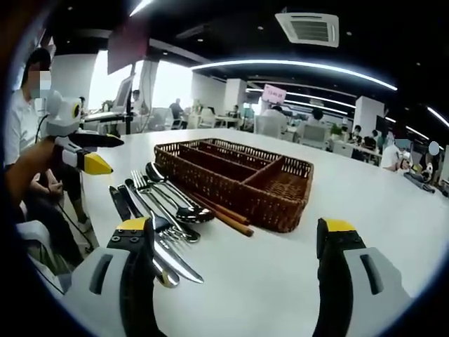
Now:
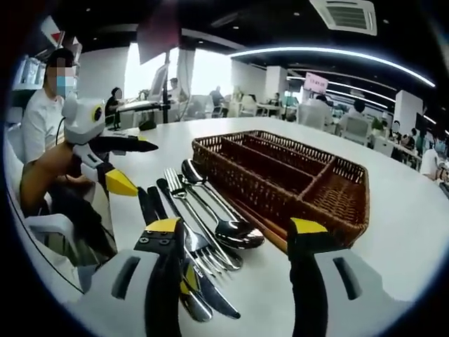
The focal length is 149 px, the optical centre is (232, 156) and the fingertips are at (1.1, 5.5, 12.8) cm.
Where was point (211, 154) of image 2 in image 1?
[171, 156]
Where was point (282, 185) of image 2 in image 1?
[228, 176]
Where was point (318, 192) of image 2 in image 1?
[266, 185]
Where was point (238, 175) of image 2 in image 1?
[193, 171]
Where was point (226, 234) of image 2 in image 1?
[184, 215]
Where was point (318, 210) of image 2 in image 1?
[257, 190]
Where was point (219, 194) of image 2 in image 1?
[178, 189]
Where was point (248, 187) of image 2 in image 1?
[201, 182]
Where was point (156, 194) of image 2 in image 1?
[125, 191]
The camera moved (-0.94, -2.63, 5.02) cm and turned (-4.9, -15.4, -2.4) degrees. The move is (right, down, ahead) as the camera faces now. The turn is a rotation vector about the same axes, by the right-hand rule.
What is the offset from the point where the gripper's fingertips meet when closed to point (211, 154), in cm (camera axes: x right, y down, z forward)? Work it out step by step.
Match in image 1: (171, 156)
Lens distortion: small
Without the rotation = (171, 156) rotated by (4.9, 15.4, 2.4) degrees = (214, 142)
Shift in y = 142 - 154 = -12 px
Pixels from centre = 142 - 156 = -14 px
Depth = (focal length * move down - pixels from centre * move ahead) / shift = (149 * (-2.63) - (-14) * 5.02) / (-12) = (-391.87 - (-70.28)) / (-12) = -321.59 / (-12) = 26.8 cm
Right of the camera ≈ -3.8 cm
Down from the camera ≈ -0.2 cm
From the fingertips = (right, down, depth) - fingertips = (-3.8, -0.2, 26.8) - (1.1, 5.5, 12.8) = (-4.9, -5.7, 14.0) cm
Between the fingers? no
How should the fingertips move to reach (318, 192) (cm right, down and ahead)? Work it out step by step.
Match in image 1: (266, 185)
Lens distortion: too large to triangulate
Estimated depth ≈ 24.1 cm
Right of the camera ≈ 16.3 cm
Down from the camera ≈ 6.9 cm
From the fingertips = (right, down, depth) - fingertips = (16.3, 6.9, 24.1) - (1.1, 5.5, 12.8) = (15.2, 1.4, 11.3) cm
Between the fingers? no
